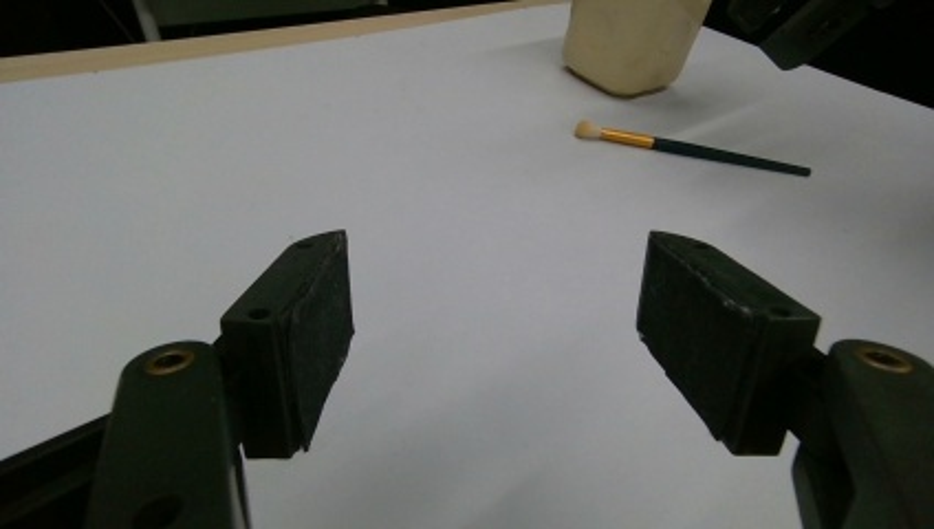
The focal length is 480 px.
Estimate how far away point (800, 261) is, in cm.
25.6
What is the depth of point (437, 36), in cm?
44.4
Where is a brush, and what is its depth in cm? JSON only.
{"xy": [692, 150], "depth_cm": 32.2}
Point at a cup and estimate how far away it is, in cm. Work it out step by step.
Location: (633, 40)
Edge pixels: (562, 49), (690, 49)
Apparent span = 690 − 562 = 128 px
Real span ≈ 9.8 cm
Depth = focal length × real span / apparent span = 480 × 9.8 / 128 = 36.8 cm
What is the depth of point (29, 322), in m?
0.175
